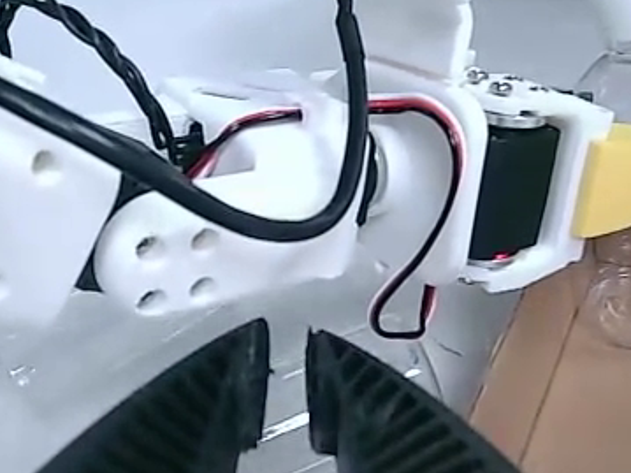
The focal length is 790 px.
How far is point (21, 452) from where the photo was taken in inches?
11.52

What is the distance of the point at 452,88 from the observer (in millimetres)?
174

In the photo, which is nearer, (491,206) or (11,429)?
(491,206)

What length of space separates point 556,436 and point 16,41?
19.35 inches

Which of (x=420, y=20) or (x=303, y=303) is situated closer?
(x=420, y=20)

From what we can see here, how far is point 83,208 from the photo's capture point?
0.448 ft

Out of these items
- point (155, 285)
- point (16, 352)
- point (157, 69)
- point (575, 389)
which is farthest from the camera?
point (157, 69)

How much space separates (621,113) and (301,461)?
0.149 meters

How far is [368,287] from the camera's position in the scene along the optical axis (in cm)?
32.0

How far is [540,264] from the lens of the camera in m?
0.189

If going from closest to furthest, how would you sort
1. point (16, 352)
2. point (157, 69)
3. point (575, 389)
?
point (575, 389) → point (16, 352) → point (157, 69)

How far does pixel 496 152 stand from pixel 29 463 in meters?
0.207

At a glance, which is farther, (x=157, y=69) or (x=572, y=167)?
(x=157, y=69)

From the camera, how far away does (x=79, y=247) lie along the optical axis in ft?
0.454

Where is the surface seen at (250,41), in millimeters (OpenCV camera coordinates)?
(-42, -127, 518)

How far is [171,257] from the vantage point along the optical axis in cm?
14.7

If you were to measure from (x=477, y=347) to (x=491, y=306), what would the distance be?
0.070ft

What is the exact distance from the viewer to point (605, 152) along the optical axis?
181 millimetres

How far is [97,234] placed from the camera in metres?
0.141

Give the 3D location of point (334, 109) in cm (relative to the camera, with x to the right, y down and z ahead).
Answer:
(0.4, -2.8, 17.4)

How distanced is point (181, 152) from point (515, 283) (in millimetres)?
84

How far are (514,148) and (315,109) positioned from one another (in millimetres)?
46

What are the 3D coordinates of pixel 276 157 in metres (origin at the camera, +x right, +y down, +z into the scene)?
(-0.008, -0.016, 0.165)
